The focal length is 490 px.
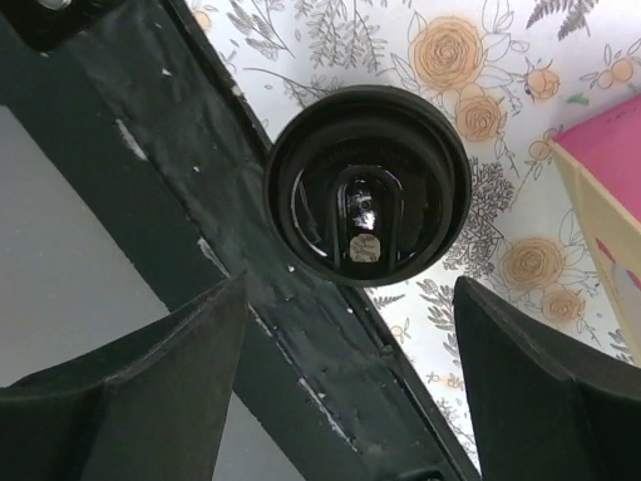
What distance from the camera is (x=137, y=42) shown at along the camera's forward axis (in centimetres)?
28.7

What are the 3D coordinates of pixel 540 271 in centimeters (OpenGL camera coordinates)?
(14.7, -2.1, -32.1)

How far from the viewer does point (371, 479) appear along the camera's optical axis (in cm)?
42.4

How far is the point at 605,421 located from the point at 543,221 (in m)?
0.27

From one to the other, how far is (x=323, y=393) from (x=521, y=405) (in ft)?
1.02

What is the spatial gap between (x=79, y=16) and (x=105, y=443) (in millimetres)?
281

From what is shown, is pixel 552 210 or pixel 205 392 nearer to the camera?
pixel 205 392

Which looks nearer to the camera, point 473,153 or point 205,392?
point 205,392

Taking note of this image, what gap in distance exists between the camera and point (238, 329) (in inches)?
5.86

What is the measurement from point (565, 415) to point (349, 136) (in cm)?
13.5

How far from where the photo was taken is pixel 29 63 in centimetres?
29.6

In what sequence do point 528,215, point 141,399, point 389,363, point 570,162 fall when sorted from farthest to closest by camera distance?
point 389,363 → point 528,215 → point 570,162 → point 141,399

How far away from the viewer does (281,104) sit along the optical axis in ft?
0.95

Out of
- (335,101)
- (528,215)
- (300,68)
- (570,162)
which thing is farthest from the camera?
(528,215)

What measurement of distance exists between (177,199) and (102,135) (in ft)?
0.19

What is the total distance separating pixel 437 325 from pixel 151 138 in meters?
0.23

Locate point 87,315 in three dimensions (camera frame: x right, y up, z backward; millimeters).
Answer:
(-171, -55, -374)

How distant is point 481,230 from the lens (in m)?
0.31

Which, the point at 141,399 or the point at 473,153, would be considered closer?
the point at 141,399

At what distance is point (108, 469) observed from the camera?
0.07m

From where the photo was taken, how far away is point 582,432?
65mm

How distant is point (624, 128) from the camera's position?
9.21 inches

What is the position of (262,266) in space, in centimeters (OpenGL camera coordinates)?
(-3.9, -1.8, -34.1)
